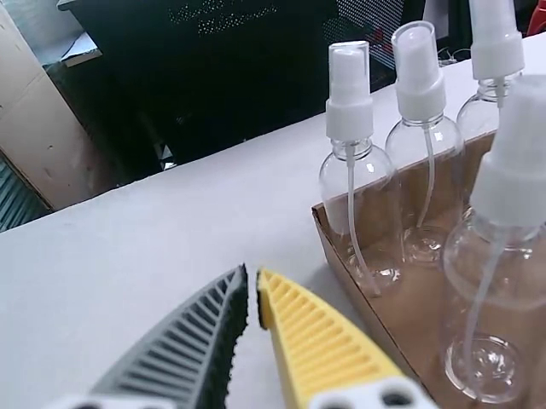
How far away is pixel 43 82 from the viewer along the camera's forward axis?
4.035 feet

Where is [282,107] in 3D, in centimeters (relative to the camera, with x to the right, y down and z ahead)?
(1.5, -15.7, 62.1)

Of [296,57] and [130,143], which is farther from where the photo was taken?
[130,143]

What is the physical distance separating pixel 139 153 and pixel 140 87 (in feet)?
3.920

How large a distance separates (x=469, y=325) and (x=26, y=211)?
1.081m

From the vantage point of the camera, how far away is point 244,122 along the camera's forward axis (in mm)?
632

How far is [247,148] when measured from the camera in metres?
0.457

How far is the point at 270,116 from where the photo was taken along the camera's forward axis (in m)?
0.630

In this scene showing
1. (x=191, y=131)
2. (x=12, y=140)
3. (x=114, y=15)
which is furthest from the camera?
(x=12, y=140)

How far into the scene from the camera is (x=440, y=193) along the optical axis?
0.240 meters

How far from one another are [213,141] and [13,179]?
2.075 ft

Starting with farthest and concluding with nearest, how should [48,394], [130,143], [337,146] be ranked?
[130,143] → [48,394] → [337,146]

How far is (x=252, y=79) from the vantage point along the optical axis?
0.585 meters

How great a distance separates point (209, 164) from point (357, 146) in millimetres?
286

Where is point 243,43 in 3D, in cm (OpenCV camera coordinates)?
(-4.2, -22.9, 54.8)

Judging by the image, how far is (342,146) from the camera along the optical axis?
0.194 metres

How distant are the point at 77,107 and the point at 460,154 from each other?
58.00 inches

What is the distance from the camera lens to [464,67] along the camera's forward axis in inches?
18.32

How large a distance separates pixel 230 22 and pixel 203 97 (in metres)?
0.118

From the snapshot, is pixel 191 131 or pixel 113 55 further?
pixel 191 131

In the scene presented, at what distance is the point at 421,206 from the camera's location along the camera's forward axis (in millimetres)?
248

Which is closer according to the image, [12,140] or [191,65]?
[191,65]

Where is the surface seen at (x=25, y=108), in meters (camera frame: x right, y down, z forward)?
(-0.693, -0.269, 1.077)
